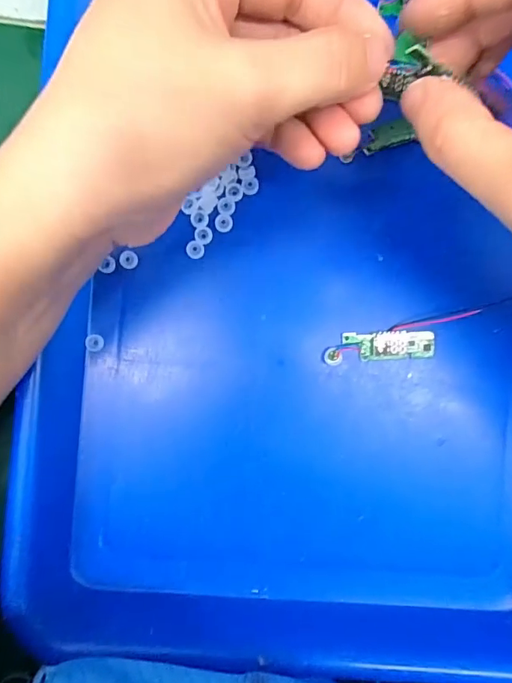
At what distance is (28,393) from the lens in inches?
7.49

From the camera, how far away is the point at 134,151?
0.385 ft

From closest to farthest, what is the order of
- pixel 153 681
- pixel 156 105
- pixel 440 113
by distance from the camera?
pixel 156 105 → pixel 440 113 → pixel 153 681

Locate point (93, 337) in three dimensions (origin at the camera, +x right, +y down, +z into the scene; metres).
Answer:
(-0.073, -0.002, 0.215)

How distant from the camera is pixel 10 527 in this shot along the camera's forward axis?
187 millimetres

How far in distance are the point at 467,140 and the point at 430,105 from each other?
1.8 cm

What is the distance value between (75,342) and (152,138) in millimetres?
117

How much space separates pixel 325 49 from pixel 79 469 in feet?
0.610

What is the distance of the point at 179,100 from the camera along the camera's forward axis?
0.378ft

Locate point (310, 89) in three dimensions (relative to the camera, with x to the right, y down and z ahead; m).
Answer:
(0.015, -0.068, 0.129)

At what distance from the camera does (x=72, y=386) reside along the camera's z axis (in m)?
0.207

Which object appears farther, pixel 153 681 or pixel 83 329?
pixel 83 329

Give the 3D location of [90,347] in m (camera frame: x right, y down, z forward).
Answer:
(-0.075, 0.003, 0.214)

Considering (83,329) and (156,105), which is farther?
(83,329)

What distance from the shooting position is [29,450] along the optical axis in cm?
19.1

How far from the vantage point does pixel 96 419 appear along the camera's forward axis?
21.7 centimetres

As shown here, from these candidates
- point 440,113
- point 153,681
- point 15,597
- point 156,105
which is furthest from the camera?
point 15,597

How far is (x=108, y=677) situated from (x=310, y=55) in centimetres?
19.9

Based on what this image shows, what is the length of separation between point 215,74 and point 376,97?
0.208 feet

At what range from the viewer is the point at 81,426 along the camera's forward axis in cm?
21.2

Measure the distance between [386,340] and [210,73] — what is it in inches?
5.43

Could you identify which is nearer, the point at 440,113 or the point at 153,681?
the point at 440,113

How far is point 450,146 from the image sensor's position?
5.46 inches
